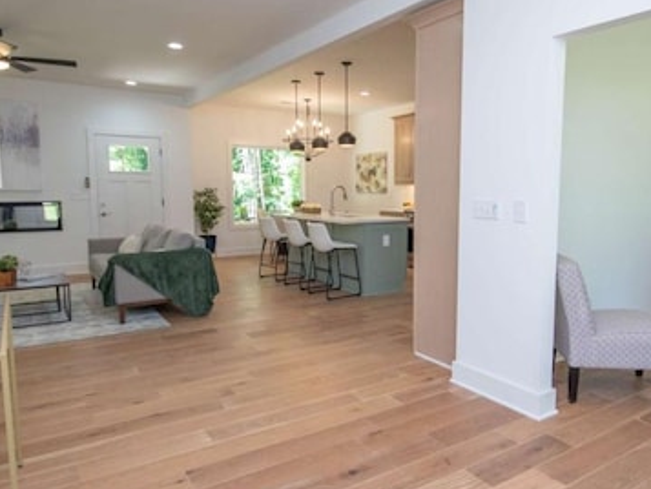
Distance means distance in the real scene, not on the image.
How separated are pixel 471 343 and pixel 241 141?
277 inches

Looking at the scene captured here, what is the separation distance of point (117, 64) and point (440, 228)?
4854 millimetres

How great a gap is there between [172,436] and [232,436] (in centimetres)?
30

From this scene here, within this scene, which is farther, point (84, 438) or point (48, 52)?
point (48, 52)

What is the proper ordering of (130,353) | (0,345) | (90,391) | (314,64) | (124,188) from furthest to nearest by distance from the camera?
(124,188) > (314,64) > (130,353) > (90,391) > (0,345)

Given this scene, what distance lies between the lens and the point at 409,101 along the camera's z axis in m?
8.31

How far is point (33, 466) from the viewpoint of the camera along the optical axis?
2.44 meters

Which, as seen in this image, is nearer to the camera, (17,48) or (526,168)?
(526,168)

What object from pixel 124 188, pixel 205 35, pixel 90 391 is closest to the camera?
pixel 90 391

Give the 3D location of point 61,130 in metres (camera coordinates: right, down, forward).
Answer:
(-3.79, -1.67, 7.60)

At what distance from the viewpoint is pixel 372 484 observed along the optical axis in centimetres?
214

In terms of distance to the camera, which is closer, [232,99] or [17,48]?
[17,48]

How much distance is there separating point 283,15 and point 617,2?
2.85 m

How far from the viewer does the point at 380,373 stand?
3.40m

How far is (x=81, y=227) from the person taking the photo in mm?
7876

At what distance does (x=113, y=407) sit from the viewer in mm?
3046

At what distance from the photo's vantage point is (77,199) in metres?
7.81

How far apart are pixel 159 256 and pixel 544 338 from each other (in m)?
3.56

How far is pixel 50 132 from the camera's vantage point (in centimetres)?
754

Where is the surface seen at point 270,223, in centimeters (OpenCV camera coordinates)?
(-69, -29, 669)

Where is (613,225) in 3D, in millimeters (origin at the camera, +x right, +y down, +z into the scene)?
(2319, -155, 3749)

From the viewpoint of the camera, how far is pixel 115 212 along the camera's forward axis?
318 inches

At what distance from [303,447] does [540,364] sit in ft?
4.35
